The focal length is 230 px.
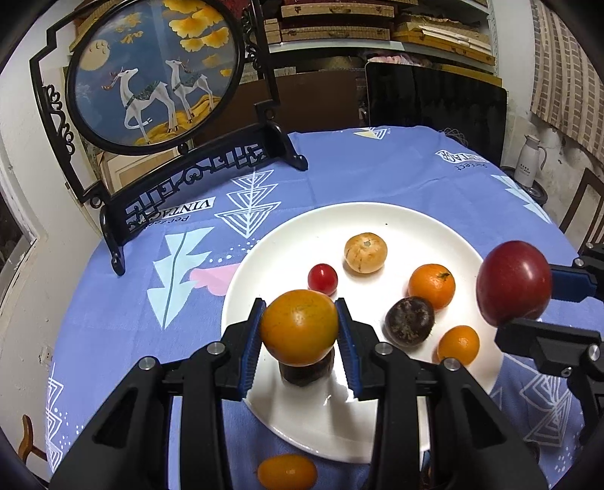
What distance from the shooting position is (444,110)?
85.5 cm

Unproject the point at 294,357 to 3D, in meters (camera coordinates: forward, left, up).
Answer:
(0.090, 0.002, -0.046)

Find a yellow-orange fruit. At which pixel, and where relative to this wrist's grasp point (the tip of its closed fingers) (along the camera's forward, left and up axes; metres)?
(298, 327), offset (-0.040, 0.000, 0.002)

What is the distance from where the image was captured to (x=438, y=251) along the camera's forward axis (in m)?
0.221

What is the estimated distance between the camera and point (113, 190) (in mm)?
997

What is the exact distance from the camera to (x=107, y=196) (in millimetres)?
279

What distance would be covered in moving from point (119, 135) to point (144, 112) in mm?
52

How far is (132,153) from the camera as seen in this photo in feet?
0.898

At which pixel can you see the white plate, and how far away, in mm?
(287, 241), 246 mm

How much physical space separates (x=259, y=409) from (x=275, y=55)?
1239mm

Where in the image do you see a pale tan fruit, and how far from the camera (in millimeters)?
[365,253], 206 millimeters

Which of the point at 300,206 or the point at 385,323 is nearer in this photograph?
the point at 385,323

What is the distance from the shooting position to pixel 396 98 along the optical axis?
85.3cm

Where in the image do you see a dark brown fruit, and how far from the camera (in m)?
(410, 321), 0.157 m

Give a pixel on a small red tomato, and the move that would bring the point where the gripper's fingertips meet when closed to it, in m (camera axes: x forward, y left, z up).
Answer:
(322, 279), offset (0.069, -0.021, 0.007)

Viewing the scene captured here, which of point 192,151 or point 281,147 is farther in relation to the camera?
point 281,147

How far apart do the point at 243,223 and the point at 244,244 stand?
0.142 feet

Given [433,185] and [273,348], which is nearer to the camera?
[273,348]

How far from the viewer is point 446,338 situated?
5.58 inches

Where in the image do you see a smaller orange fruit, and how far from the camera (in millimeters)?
[458,345], 131 millimeters

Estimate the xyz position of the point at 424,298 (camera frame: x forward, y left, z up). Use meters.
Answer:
(0.165, -0.101, -0.041)

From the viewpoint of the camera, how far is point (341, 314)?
102 mm

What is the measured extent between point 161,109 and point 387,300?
1.327 ft
